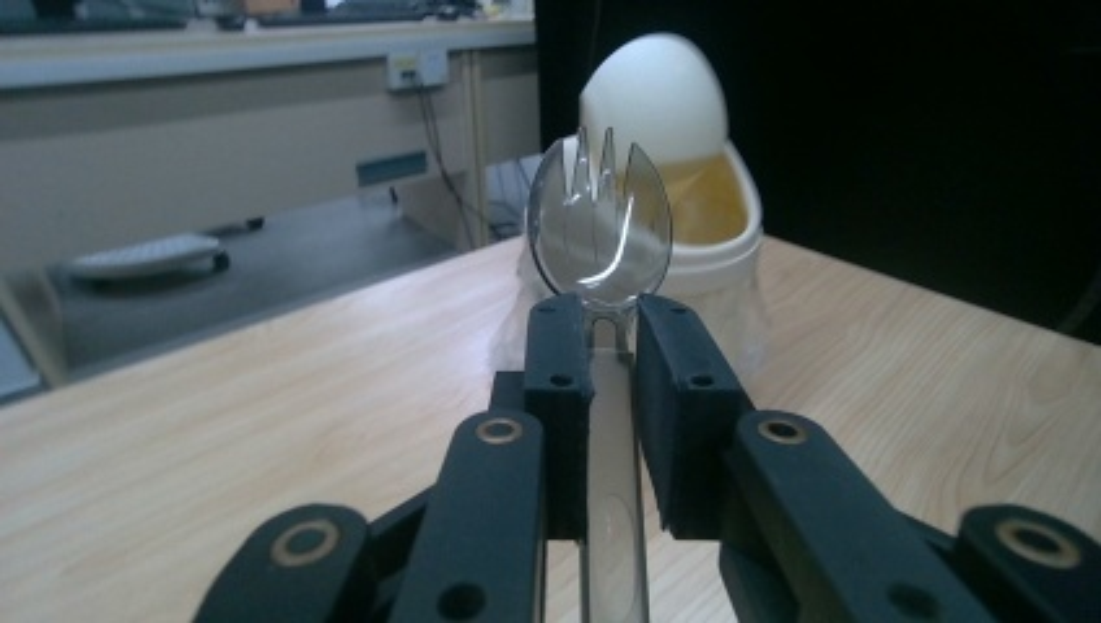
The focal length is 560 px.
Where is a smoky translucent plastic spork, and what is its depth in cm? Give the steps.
Location: (598, 227)
Opposite edges: (528, 220), (671, 220)
Apparent span = 671 - 528 = 143 px
True span ≈ 3.5 cm
Distance from the camera = focal length · true span / apparent span = 560 · 3.5 / 143 = 13.7 cm
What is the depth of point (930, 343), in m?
0.450
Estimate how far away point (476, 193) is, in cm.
171.7
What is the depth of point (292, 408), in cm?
38.1
